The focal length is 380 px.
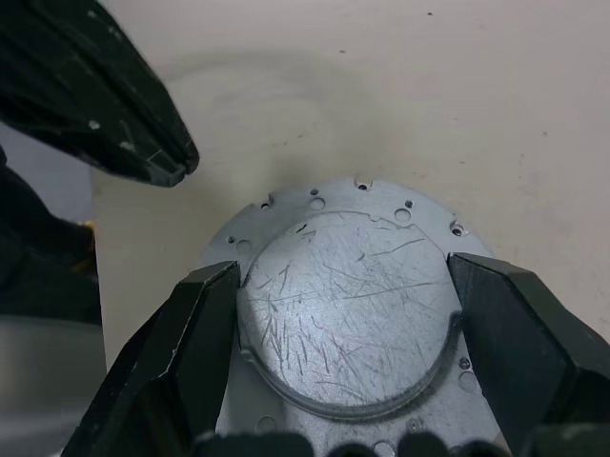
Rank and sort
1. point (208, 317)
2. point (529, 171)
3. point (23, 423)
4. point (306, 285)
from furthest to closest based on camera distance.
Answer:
point (23, 423) → point (529, 171) → point (306, 285) → point (208, 317)

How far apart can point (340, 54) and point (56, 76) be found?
0.162m

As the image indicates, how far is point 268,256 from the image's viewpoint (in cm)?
10.5

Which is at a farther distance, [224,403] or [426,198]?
[426,198]

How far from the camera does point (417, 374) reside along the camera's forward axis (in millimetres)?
86

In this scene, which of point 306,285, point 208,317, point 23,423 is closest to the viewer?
point 208,317

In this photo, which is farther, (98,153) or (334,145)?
(334,145)

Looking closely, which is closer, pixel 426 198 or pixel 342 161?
pixel 426 198

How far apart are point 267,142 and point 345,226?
0.087 meters

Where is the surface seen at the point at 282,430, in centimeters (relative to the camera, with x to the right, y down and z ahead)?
(-0.4, 4.6, 8.4)

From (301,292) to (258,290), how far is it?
0.012 meters

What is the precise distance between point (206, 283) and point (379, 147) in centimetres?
11.4

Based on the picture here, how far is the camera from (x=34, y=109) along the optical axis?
73 mm

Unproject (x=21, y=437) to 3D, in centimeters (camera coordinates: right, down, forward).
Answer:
(-19.4, 14.4, 25.6)

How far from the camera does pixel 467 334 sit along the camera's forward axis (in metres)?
0.090

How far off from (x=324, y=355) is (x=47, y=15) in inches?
3.50

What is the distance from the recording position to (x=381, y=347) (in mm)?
90

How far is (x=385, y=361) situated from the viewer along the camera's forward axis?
0.291 ft

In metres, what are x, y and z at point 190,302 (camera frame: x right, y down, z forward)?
(-0.022, 0.015, 0.074)

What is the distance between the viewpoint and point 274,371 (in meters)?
0.089

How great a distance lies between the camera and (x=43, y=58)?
0.067m

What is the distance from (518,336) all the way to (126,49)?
9.5 centimetres

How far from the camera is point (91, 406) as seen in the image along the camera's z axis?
58 mm
